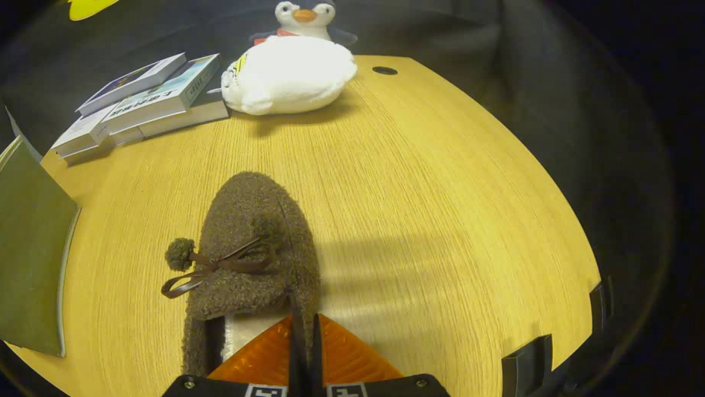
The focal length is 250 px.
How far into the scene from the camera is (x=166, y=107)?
270mm

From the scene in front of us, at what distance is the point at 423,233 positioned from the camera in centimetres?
22.4

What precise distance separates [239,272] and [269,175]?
158 millimetres

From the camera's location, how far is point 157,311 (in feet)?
0.498

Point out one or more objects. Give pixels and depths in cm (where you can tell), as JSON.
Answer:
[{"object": "green folder", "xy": [18, 258]}, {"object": "plush penguin", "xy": [292, 65], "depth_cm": 26.8}, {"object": "fuzzy brown shoe", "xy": [254, 243], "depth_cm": 13.7}]

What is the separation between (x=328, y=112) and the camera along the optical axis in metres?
0.346

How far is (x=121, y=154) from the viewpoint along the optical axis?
0.287m

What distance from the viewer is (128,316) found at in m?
0.141

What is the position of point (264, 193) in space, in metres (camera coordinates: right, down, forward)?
(-0.063, -0.005, 0.171)

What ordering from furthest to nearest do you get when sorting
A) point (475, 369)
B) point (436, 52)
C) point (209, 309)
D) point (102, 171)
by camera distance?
1. point (436, 52)
2. point (102, 171)
3. point (475, 369)
4. point (209, 309)

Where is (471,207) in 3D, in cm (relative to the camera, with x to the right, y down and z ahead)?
(12.9, 0.8, 24.8)

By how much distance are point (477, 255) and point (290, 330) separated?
0.185 meters

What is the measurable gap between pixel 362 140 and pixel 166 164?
0.266 metres

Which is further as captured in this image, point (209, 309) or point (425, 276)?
point (425, 276)

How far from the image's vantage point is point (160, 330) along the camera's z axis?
0.141m

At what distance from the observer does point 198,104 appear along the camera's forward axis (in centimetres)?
30.3

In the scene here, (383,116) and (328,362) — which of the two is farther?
(383,116)

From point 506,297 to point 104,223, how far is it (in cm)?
47.6
